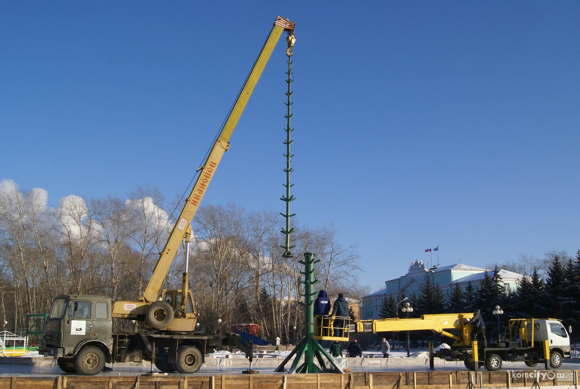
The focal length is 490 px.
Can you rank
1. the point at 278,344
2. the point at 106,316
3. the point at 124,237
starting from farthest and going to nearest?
the point at 124,237, the point at 278,344, the point at 106,316

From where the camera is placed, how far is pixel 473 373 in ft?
46.5

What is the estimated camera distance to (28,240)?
47.7m

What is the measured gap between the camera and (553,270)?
45.3 metres

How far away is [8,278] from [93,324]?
152ft

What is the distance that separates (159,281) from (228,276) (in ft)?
98.5

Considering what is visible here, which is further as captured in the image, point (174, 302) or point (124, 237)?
point (124, 237)

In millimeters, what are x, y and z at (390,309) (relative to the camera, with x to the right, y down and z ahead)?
(13459, 15508, 65562)

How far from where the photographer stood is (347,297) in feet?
158

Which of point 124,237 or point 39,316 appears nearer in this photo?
point 39,316

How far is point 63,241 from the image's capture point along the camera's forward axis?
48125 millimetres

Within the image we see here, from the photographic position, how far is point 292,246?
15.2 metres

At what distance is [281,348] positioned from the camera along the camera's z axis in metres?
35.9

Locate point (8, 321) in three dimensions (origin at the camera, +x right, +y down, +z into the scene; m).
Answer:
(-31.74, 14.39, 55.03)

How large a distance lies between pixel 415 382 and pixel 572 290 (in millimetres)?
35141

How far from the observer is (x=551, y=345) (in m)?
20.2

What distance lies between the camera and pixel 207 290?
2126 inches

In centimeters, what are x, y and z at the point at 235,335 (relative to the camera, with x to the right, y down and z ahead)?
(-203, 526, 1819)

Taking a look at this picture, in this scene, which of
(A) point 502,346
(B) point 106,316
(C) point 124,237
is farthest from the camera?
(C) point 124,237

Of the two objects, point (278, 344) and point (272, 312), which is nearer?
point (278, 344)

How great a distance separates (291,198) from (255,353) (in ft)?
50.0

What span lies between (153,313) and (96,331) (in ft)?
6.45

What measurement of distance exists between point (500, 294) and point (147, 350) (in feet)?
142
